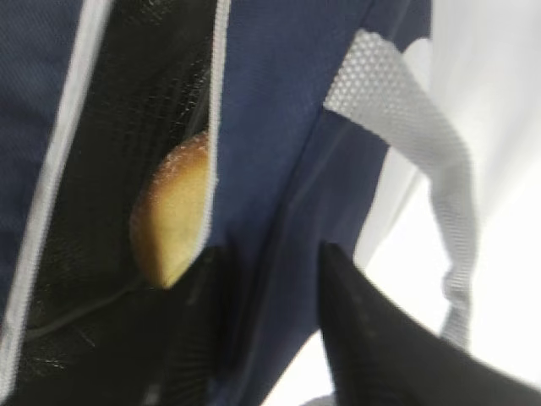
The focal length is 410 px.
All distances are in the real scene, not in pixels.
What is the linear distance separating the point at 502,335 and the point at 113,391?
282mm

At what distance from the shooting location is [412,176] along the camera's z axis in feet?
0.938

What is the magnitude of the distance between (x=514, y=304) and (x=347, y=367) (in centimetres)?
23.2

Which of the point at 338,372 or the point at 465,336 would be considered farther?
the point at 465,336

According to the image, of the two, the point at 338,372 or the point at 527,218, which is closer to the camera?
the point at 338,372

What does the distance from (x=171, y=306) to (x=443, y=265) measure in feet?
0.787

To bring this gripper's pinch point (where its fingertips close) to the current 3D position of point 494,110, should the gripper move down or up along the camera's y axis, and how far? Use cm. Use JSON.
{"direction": "up", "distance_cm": 7.5}

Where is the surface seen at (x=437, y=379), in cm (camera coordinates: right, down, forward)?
(2.4, 2.8, 6.1)

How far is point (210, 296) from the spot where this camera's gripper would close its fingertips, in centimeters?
2.4

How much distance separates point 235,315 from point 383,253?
0.650 ft

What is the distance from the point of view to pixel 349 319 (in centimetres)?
8.6

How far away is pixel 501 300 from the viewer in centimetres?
27.1

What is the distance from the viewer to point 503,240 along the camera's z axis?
0.885 ft

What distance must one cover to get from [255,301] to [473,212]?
0.209m

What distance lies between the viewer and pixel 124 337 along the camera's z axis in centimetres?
7.6

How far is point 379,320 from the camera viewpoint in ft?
0.262

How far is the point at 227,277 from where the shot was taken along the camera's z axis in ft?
0.386

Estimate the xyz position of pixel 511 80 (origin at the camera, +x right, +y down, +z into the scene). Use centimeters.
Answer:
(15.1, -6.7, 26.4)

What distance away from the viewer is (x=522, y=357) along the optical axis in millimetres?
268

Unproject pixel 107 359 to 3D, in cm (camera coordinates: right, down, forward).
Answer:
(-2.7, 2.8, 6.8)

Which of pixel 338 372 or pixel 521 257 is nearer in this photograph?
pixel 338 372

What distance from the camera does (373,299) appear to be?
8.8 centimetres

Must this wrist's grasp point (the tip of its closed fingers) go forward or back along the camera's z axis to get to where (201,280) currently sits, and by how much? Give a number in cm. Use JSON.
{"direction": "back", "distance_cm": 2.5}

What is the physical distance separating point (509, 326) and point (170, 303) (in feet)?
0.857

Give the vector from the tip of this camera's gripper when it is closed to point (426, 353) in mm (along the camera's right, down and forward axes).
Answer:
(26, 2, -53)
